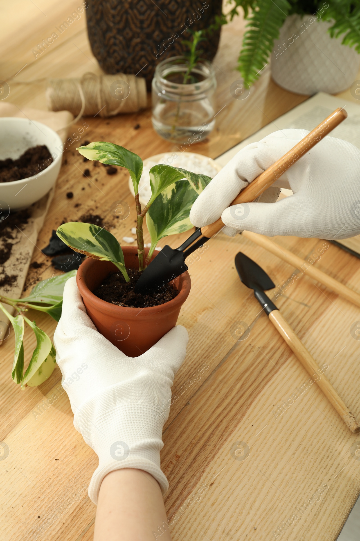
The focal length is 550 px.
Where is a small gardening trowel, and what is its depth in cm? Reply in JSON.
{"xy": [251, 192], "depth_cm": 33.5}
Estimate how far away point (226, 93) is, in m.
0.709
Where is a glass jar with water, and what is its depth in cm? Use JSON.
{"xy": [183, 99], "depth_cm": 60.5}
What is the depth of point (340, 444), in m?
0.386
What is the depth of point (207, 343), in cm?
43.7
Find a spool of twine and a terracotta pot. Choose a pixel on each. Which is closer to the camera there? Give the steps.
Spool of twine: at (97, 95), depth: about 62.2 cm
Terracotta pot: at (122, 317), depth: about 34.7 cm
Comparison: 34.7 < 62.2
Closer to the camera: terracotta pot
